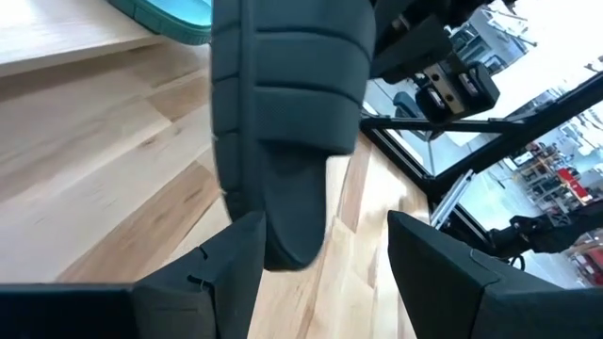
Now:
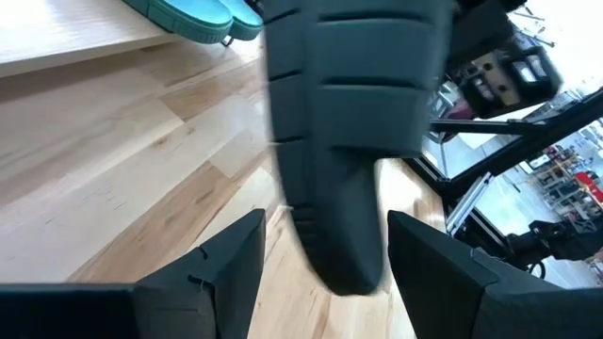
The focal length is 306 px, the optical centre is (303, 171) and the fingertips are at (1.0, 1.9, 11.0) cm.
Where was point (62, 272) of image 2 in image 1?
[53, 270]
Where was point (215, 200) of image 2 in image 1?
[203, 198]
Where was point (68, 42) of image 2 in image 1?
[56, 44]
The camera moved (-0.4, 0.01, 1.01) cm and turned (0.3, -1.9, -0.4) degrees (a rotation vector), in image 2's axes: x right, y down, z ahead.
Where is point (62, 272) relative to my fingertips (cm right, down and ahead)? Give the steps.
In image 1: (53, 270)
Lens distortion: small
Without the rotation = (53, 270) rotated by (-0.3, 1.9, 0.4) degrees = (68, 268)
Shift in x = 68 - 62 = 6 px, too small to triangulate
Depth ~ 18.4 cm
Right of the camera ~ -14.7 cm
Down from the camera ~ 6.2 cm
Offset = (right, down, depth) - fingertips = (-14.7, 6.2, 18.4) - (1.0, 1.9, 11.0) = (-15.7, 4.3, 7.4) cm
Would closing now pinch that exact spot? no
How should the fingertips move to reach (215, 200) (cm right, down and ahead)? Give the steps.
In image 1: (203, 198)
Lens distortion: small
Without the rotation = (203, 198) rotated by (-0.3, 1.9, 0.4) degrees = (214, 199)
Shift in x = 214 - 215 = -1 px, too small to triangulate
Depth ~ 28.9 cm
Right of the camera = (x - centre x) * depth / focal length = (215 - 303) * 28.9 / 306 = -8.3 cm
Down from the camera = (y - centre y) * depth / focal length = (200 - 171) * 28.9 / 306 = 2.7 cm
Offset = (right, down, depth) - fingertips = (-8.3, 2.7, 28.9) - (1.0, 1.9, 11.0) = (-9.3, 0.8, 17.9) cm
Would closing now pinch that exact spot? no
